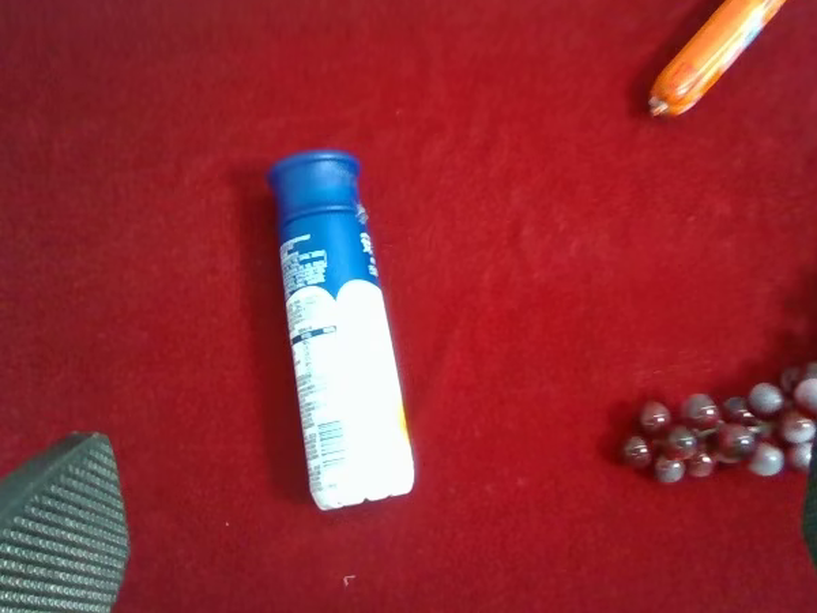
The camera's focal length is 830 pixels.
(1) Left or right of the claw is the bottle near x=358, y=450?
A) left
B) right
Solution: A)
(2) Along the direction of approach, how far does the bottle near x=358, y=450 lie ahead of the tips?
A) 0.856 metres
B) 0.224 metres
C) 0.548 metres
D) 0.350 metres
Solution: B)
